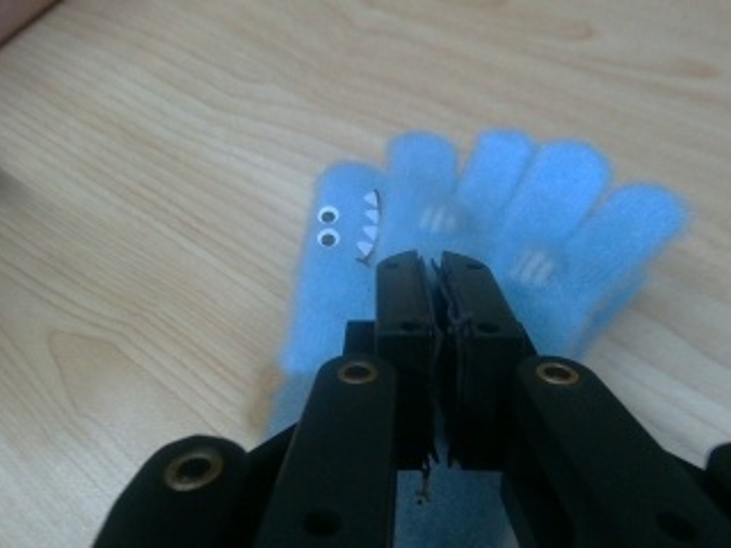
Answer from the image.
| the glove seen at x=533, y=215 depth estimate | 16.4 cm |
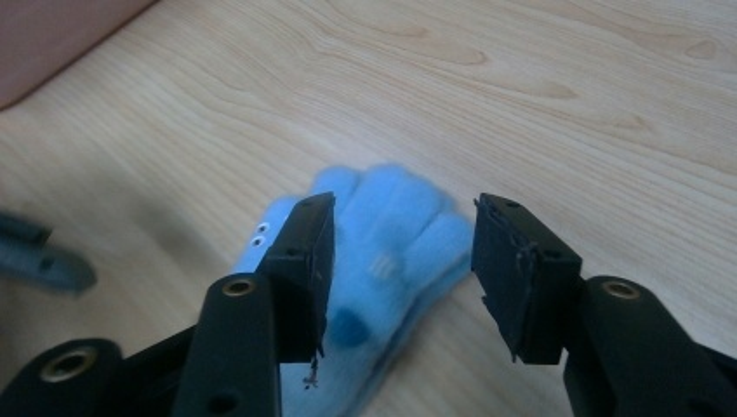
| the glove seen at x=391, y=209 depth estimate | 15.5 cm |
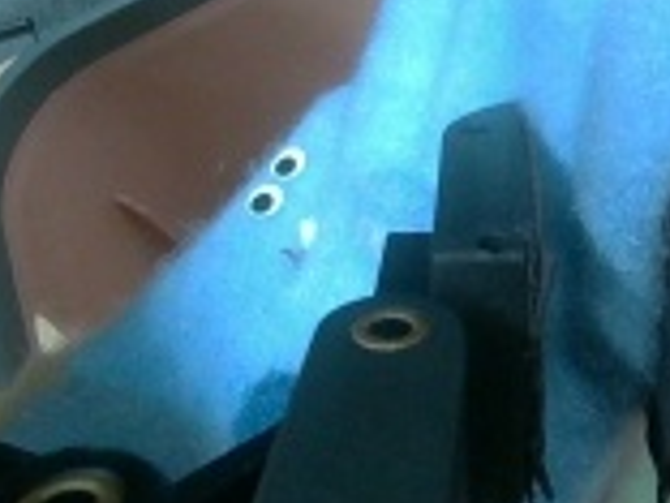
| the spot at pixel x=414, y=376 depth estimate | 6.6 cm |
